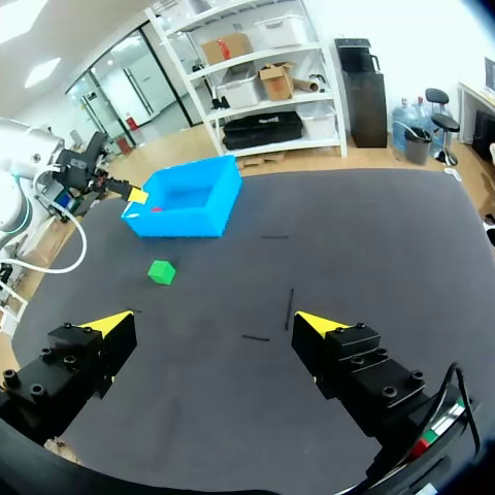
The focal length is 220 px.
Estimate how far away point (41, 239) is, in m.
2.518
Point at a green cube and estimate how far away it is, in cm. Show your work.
Position in the image: (161, 272)
Endpoints: (150, 266), (174, 278)
Apparent size = √((174 - 150)² + (278 - 266)²) = 27 px
Actual size ≈ 4.5 cm
Depth = focal length × actual size / apparent size = 220 × 4.5 / 27 = 36.7 cm
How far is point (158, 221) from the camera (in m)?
0.404
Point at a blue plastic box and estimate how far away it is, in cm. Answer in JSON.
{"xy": [193, 196], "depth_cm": 51.2}
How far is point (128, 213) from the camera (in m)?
0.450
